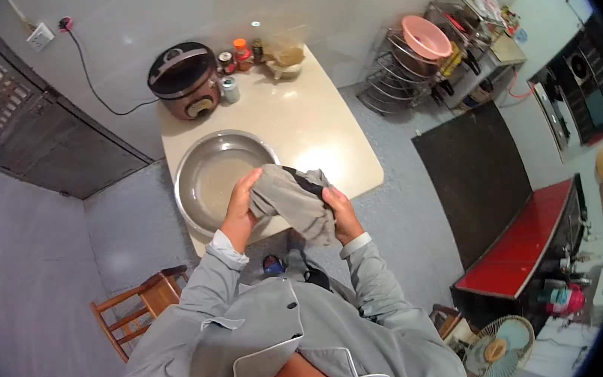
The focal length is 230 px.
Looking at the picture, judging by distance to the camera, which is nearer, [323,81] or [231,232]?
[231,232]

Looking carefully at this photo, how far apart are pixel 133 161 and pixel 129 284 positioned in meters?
0.916

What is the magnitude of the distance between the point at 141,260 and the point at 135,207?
1.296ft

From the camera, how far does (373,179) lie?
37.41 inches

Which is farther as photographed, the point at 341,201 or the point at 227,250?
the point at 341,201

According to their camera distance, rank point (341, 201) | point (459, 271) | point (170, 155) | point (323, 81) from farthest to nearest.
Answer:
point (459, 271) → point (323, 81) → point (170, 155) → point (341, 201)

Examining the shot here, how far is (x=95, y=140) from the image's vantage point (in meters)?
0.905

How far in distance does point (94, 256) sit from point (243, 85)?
1669mm

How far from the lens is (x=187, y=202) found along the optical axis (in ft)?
2.434

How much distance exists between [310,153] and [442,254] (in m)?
1.340

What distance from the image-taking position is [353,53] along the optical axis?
1312 millimetres

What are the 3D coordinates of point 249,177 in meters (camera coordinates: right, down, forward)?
(-0.104, -0.022, 0.459)

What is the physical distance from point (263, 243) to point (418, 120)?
1523mm

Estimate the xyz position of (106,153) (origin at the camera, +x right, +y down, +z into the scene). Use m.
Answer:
(-1.209, -0.202, 1.047)

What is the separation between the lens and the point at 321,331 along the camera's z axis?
0.265 metres

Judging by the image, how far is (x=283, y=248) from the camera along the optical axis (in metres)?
1.421

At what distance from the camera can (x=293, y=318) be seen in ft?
0.985

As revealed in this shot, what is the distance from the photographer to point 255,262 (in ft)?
4.511

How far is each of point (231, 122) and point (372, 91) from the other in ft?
4.139

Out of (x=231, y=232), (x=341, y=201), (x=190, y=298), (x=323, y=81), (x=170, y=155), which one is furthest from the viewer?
(x=323, y=81)

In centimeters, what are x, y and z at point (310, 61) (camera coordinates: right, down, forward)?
(5.0, -56.4, 92.6)

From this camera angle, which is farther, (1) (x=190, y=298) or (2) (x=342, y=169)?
(2) (x=342, y=169)

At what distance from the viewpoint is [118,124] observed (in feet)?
3.257
